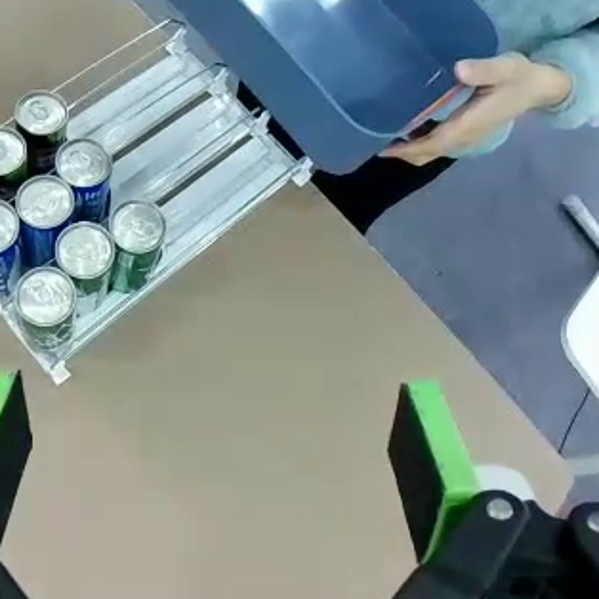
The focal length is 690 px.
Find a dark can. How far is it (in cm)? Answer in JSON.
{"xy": [44, 199], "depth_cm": 59.9}
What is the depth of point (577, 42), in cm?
60.2
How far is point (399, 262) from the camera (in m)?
1.817
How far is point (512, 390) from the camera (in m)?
1.735
